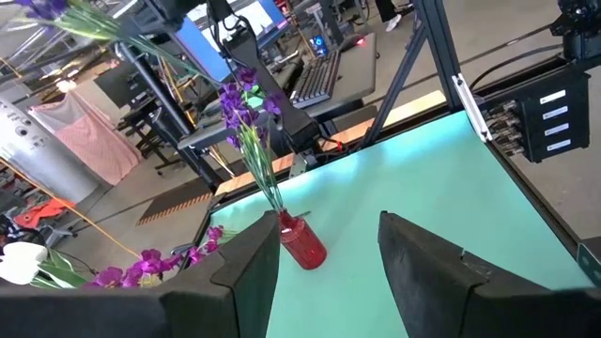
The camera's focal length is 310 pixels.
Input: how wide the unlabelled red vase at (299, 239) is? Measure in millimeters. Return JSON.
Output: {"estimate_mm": 54}
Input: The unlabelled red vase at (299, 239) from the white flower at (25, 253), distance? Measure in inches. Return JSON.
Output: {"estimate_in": 15.0}
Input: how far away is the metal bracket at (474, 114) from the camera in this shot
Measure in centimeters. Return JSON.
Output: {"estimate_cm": 60.4}
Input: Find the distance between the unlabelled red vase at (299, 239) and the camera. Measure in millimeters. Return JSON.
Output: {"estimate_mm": 529}
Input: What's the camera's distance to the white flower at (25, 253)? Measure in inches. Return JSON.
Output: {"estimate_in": 15.6}
